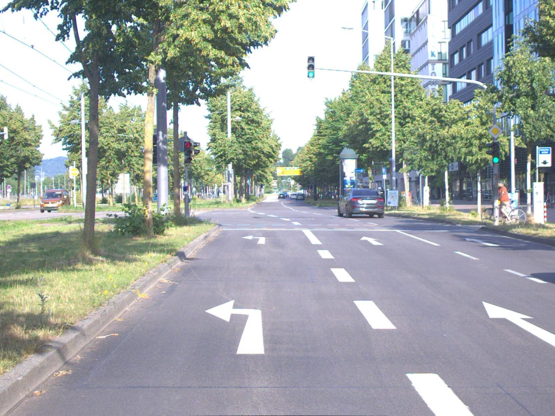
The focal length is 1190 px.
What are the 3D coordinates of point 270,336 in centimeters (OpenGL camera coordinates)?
(-8, -128, -1192)

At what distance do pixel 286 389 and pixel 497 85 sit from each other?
33.3m

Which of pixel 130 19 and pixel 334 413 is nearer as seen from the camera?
pixel 334 413

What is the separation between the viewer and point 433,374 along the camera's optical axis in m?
9.65

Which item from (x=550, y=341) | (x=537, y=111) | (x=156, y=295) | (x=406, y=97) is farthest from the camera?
(x=406, y=97)

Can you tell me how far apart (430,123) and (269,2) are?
3755 centimetres

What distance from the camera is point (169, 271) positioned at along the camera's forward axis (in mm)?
18849

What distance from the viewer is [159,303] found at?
15089 mm

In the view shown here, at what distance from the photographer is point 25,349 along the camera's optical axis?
964cm

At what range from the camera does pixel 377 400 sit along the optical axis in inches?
329

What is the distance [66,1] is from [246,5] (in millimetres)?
8372

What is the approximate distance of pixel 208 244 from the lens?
28.1 m

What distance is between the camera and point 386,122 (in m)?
74.6

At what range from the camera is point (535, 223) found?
3991 cm

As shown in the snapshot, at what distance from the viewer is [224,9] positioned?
93.0 feet

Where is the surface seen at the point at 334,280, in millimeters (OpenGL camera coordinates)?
(908, -1148, -18828)

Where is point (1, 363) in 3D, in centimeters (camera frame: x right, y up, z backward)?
(-210, -117, -905)

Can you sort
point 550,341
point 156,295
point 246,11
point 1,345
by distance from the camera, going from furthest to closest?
point 246,11 → point 156,295 → point 550,341 → point 1,345

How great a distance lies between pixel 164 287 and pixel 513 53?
2508 centimetres

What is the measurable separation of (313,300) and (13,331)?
559 cm

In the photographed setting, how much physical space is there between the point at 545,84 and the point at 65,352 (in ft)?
104

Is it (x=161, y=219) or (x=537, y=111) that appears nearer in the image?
(x=161, y=219)

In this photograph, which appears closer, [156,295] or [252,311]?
[252,311]
